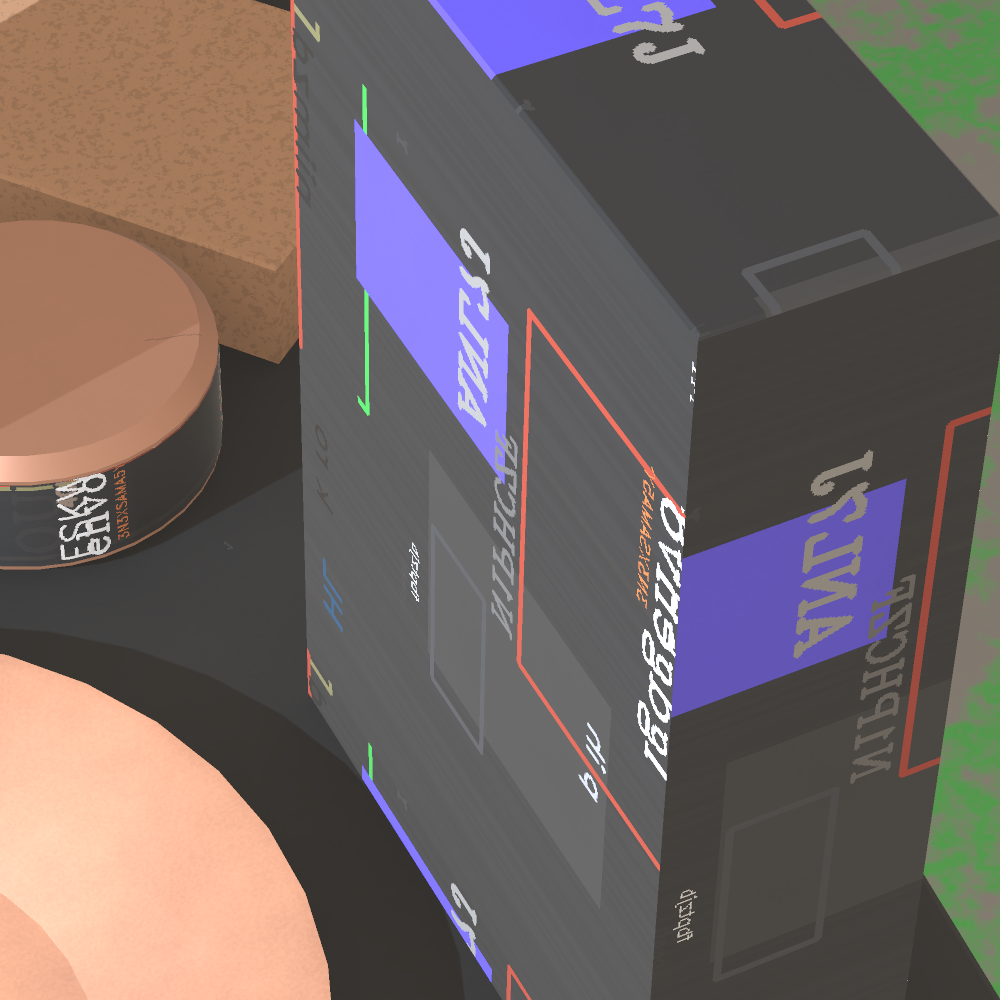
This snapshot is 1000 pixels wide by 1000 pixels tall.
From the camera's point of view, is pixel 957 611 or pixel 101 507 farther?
pixel 101 507

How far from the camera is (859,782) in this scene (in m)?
0.69

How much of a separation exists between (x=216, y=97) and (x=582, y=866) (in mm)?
287

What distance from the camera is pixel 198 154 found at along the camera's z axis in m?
0.92

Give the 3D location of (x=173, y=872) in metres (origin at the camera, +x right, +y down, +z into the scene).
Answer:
(-0.066, 0.075, 0.790)

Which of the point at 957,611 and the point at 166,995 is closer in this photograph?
the point at 957,611

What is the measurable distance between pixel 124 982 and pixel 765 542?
208 millimetres

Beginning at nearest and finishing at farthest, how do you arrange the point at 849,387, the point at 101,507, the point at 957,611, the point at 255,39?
1. the point at 849,387
2. the point at 957,611
3. the point at 101,507
4. the point at 255,39

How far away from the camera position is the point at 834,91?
2.066 feet

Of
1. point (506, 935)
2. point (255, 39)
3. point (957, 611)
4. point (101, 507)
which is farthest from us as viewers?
point (255, 39)

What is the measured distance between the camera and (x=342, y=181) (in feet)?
2.34

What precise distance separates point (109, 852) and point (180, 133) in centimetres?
20.4

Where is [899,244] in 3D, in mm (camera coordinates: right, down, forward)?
(61, -39, 604)

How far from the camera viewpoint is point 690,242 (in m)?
0.60

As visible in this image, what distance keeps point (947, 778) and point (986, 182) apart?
425 millimetres

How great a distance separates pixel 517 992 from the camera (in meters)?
0.77

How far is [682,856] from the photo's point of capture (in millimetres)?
677

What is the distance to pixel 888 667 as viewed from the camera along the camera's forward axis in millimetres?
669

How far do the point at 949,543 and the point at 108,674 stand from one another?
25.1 centimetres

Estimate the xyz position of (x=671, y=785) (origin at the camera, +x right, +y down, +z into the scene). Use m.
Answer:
(0.029, 0.048, 0.662)

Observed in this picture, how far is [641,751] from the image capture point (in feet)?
2.19

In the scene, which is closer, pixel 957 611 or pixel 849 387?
pixel 849 387

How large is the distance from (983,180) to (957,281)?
1511 mm
